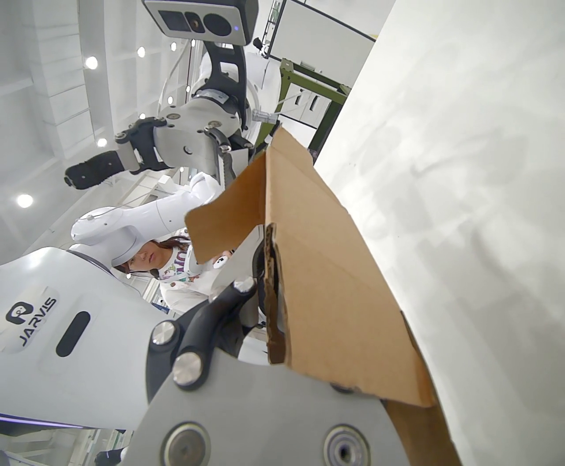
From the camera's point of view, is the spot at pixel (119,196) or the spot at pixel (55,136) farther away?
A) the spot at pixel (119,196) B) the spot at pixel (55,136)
A
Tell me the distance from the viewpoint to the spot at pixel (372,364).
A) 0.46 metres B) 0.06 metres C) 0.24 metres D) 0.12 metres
B
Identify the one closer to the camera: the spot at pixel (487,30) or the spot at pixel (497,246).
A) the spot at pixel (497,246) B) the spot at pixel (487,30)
A
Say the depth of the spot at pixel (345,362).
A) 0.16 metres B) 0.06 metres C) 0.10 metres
B
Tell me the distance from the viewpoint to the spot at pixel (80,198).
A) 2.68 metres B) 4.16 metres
B
